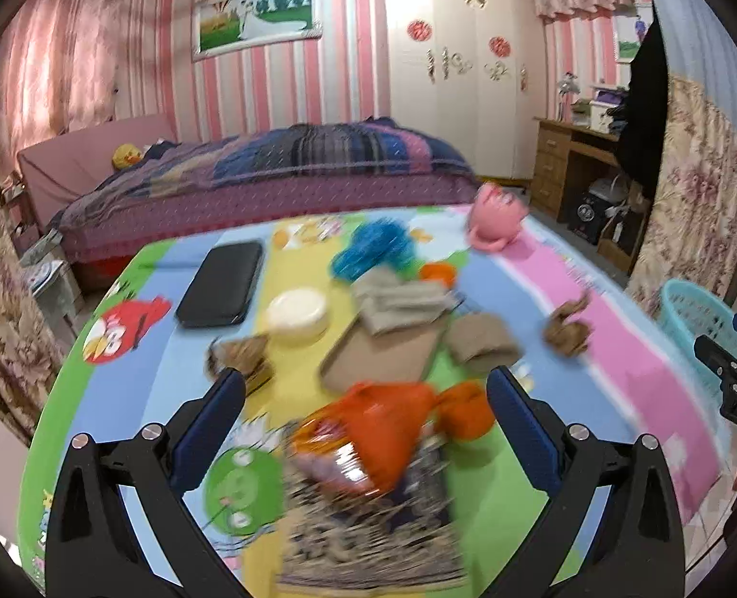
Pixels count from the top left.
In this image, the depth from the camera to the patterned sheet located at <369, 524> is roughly 0.122 metres.
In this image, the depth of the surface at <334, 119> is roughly 2.526 metres.
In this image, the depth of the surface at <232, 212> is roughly 1.026 metres.
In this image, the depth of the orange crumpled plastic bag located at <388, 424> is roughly 0.139 metres.
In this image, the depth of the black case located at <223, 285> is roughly 0.298 metres.
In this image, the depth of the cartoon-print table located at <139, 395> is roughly 0.192 metres.
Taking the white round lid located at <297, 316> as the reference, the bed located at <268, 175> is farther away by 0.723 metres.
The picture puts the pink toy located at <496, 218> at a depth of 0.356 metres.
